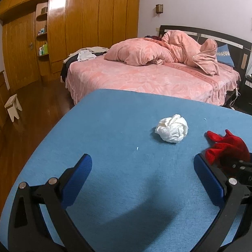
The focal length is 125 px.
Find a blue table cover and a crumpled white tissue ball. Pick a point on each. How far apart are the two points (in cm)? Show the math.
Blue table cover: at (111, 120), depth ≈ 27.0 cm
Crumpled white tissue ball: at (171, 130), depth ≈ 19.6 cm
Gap in the image plane ≈ 11.6 cm
Depth gap = 27.0 − 19.6 = 7.4 cm
Straight-line distance = √(gap in the image plane² + depth gap²) = √(11.6² + 7.4²) = 13.8 cm
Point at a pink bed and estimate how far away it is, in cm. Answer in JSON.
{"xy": [152, 77], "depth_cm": 64.3}
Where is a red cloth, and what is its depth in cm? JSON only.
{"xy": [226, 145], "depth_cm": 17.7}
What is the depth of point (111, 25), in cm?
229.2
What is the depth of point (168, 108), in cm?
31.3
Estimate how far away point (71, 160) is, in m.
0.177
